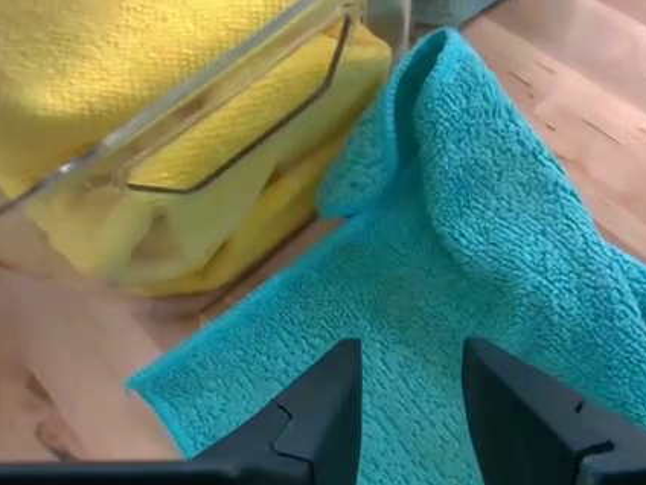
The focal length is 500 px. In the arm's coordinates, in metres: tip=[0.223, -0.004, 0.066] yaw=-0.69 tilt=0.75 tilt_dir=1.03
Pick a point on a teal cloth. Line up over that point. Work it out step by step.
Teal cloth: pixel (470, 255)
Where the gripper would land: (430, 408)
Gap right in the picture ≈ 0.017 m
Gap up in the picture ≈ 0.052 m
Picture right, in the arm's axes = (cos(yaw), sin(yaw)) = (cos(-0.69), sin(-0.69)) = (0.771, -0.637)
Picture up, in the arm's axes = (-sin(yaw), cos(yaw)) = (0.637, 0.771)
Move = gap right · picture right + gap up · picture up = 0.017 · (0.771, -0.637) + 0.052 · (0.637, 0.771) = (0.046, 0.029) m
Goal = tip + move = (0.223, -0.004) + (0.046, 0.029) = (0.269, 0.025) m
Length of the move = √(0.046² + 0.029²) = 0.054 m
Lined up before moving (within 0.02 m)? 0.054 ≥ 0.02, so no
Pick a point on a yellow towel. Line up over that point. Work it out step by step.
Yellow towel: pixel (52, 66)
Where the gripper would land: (430, 408)
Gap right in the picture ≈ -0.081 m
Gap up in the picture ≈ 0.063 m
Picture right, in the arm's axes = (cos(yaw), sin(yaw)) = (cos(-0.69), sin(-0.69)) = (0.771, -0.637)
Picture up, in the arm's axes = (-sin(yaw), cos(yaw)) = (0.637, 0.771)
Move = gap right · picture right + gap up · picture up = -0.081 · (0.771, -0.637) + 0.063 · (0.637, 0.771) = (-0.022, 0.100) m
Goal = tip + move = (0.223, -0.004) + (-0.022, 0.100) = (0.201, 0.096) m
Length of the move = √((-0.022)² + 0.100²) = 0.102 m
Lined up before moving (within 0.02 m)? 0.102 ≥ 0.02, so no
